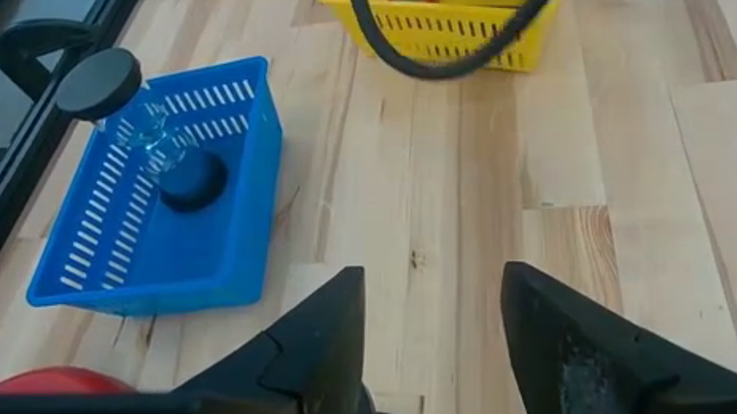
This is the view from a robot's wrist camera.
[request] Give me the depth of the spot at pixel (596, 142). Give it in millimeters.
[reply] 286 mm
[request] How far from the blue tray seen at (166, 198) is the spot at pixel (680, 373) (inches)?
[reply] 12.8 in
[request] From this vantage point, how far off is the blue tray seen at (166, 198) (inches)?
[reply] 13.2 in
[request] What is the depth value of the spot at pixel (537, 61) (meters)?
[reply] 0.324 m
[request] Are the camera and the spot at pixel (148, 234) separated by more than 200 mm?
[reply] yep
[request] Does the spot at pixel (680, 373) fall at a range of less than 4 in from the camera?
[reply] yep
